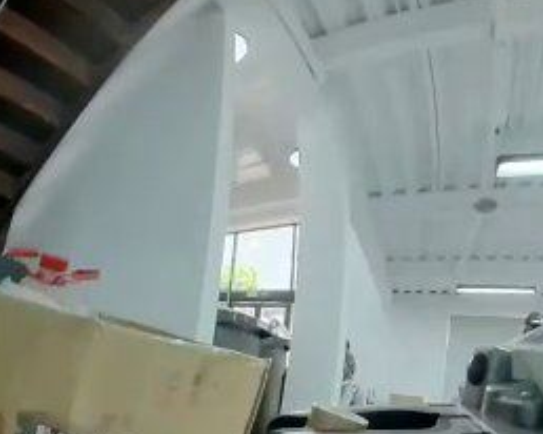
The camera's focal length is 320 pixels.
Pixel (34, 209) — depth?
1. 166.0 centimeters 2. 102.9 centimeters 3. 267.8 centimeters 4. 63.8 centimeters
1.
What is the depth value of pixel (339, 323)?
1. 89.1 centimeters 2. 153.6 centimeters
2.
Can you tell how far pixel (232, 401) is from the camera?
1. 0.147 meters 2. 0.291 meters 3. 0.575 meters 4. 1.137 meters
3.
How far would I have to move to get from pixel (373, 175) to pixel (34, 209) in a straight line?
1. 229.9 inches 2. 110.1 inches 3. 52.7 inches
2.
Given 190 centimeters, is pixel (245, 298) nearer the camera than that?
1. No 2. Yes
1.
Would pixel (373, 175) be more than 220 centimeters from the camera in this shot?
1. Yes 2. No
1.
